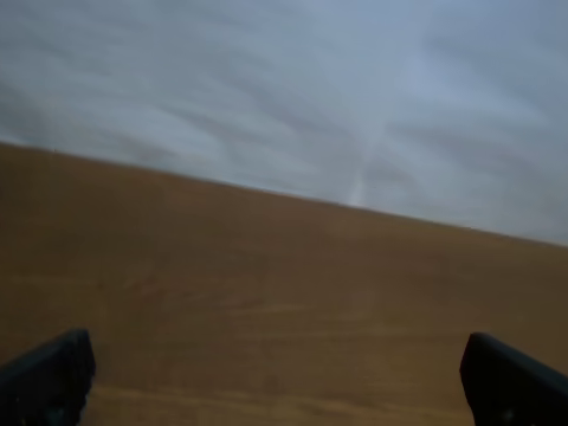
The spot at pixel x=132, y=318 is 0.0 cm above the tabletop.
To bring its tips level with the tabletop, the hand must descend 26.0 cm.
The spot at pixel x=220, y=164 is 3.6 cm above the tabletop.
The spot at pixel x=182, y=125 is 9.2 cm above the tabletop.
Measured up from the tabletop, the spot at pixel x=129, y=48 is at 19.2 cm.
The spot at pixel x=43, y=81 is 11.8 cm above the tabletop.
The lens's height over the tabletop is 34.1 cm.
